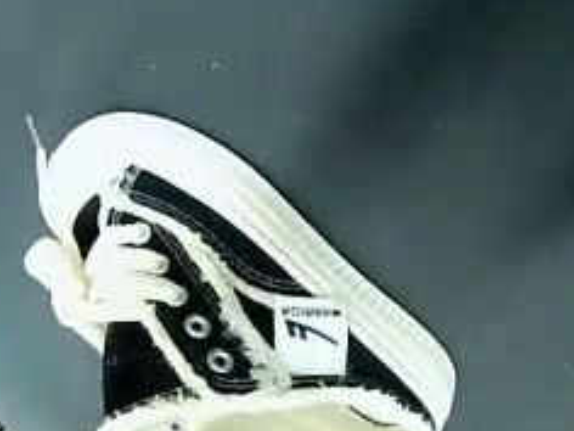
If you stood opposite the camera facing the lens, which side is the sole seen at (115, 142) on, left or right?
right

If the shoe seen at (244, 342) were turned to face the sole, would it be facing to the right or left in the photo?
left

